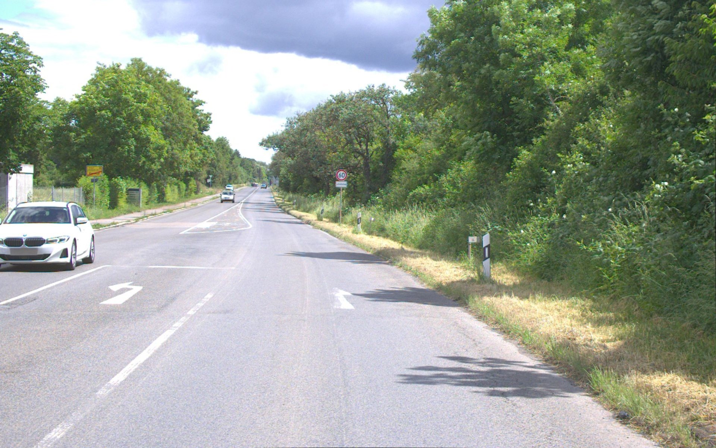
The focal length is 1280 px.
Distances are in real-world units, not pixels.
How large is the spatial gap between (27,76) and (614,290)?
3448 centimetres

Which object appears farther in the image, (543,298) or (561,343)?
(543,298)

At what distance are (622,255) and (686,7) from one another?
5146mm

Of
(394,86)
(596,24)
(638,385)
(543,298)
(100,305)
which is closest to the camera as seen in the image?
(638,385)

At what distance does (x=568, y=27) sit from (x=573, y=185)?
297 inches

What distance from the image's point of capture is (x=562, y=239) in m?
22.3

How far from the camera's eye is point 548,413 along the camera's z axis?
9.26m

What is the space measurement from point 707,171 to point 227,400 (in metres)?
9.38

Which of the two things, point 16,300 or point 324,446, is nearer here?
point 324,446

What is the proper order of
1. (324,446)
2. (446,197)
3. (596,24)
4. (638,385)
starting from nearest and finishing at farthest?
(324,446) < (638,385) < (596,24) < (446,197)

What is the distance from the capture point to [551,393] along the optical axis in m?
10.4

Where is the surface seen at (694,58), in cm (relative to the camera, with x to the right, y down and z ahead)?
(520, -245, 1956)

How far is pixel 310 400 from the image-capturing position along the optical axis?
977 centimetres

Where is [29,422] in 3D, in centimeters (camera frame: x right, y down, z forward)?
(-217, 134, 849)

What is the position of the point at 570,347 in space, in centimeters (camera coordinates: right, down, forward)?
(207, 123, 1236)

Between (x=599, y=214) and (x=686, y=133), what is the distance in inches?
168

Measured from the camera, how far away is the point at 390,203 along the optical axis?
65895 millimetres

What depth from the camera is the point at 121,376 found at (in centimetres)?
1078

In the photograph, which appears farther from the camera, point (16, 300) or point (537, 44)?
point (537, 44)

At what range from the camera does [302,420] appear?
8.79 meters

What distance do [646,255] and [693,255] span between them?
1.21 meters

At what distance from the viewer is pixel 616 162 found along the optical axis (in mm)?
23399

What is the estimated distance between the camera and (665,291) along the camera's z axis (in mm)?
15286
